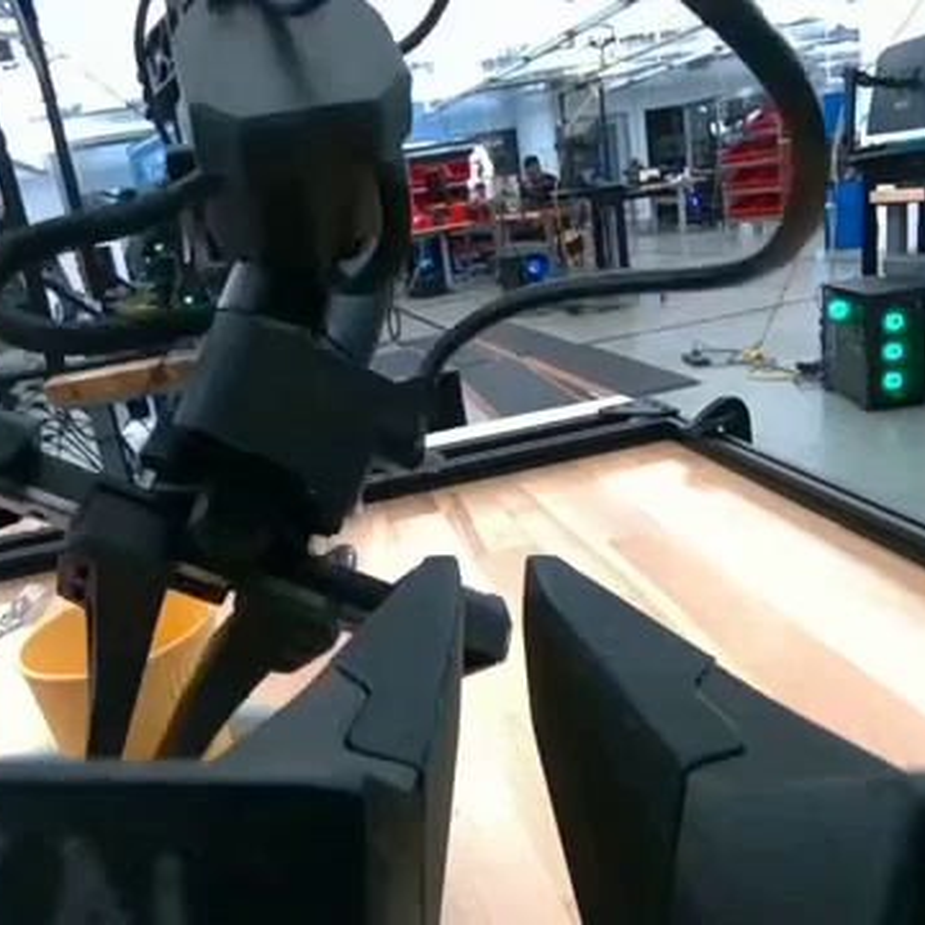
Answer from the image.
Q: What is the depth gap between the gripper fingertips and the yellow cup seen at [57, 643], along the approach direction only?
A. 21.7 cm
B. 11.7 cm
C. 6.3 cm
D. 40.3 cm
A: A. 21.7 cm
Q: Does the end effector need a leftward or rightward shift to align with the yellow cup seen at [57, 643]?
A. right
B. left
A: B. left
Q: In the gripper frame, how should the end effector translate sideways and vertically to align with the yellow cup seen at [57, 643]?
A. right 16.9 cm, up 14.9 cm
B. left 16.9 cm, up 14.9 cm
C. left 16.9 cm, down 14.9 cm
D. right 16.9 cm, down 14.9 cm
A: C. left 16.9 cm, down 14.9 cm
